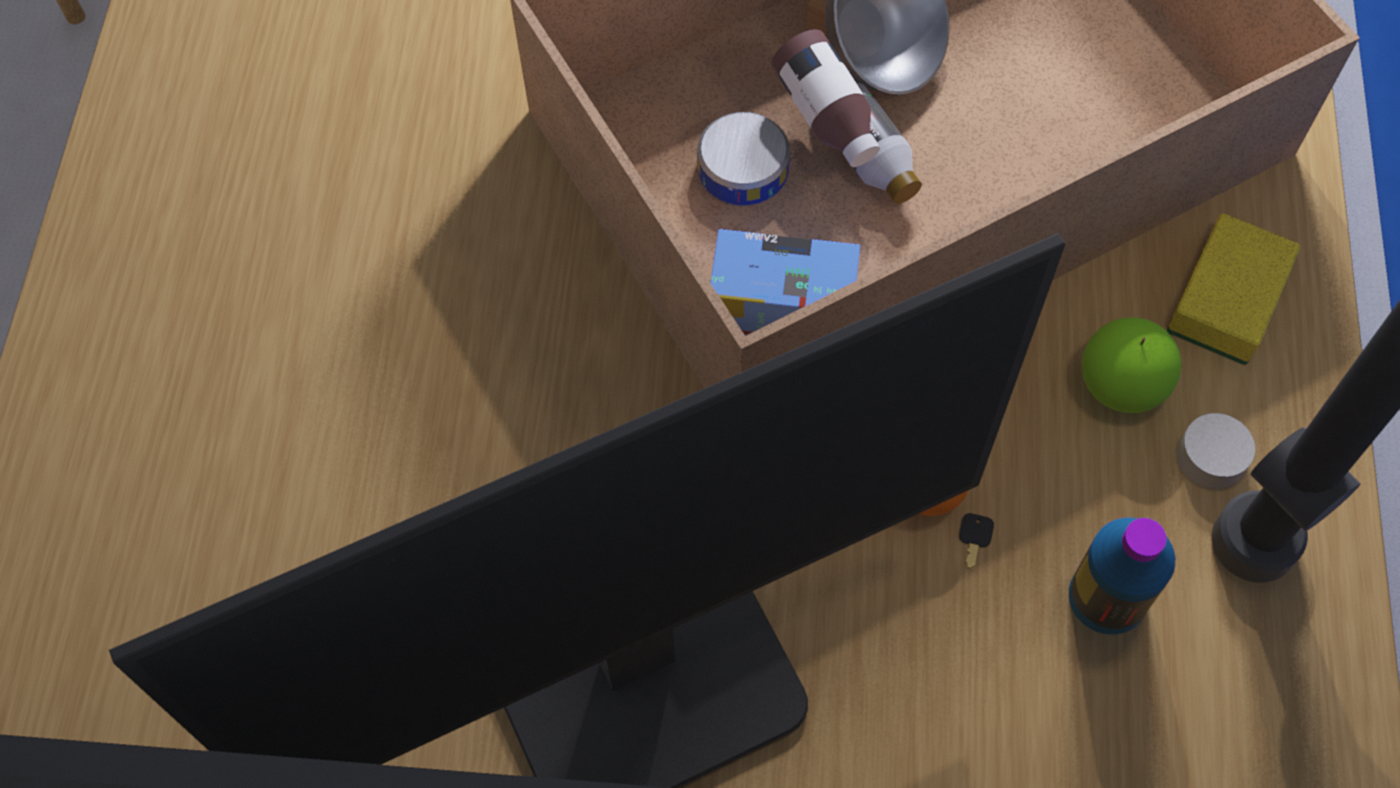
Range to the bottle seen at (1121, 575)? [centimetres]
124 centimeters
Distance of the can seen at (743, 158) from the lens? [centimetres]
149 centimeters
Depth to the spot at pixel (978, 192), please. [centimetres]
151 centimeters
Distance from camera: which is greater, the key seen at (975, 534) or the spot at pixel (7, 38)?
the spot at pixel (7, 38)
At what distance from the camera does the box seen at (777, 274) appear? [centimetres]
139 centimeters
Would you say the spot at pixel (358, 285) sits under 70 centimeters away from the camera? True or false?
false
